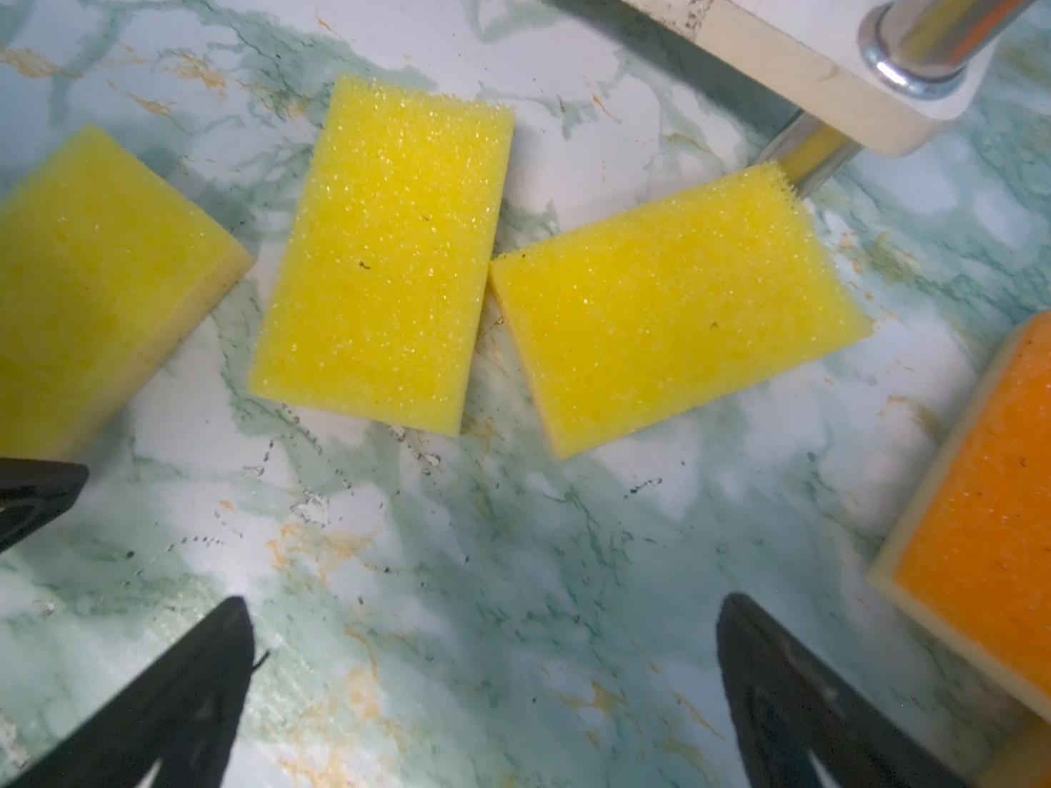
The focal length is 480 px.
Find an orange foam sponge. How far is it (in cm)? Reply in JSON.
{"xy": [1005, 557], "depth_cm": 14.2}
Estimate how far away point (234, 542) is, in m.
0.157
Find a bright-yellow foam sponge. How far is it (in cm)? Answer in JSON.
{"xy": [367, 336], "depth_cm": 15.4}
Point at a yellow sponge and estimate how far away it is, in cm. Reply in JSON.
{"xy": [28, 333], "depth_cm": 15.0}
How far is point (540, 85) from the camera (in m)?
0.209
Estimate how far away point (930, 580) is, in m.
0.144
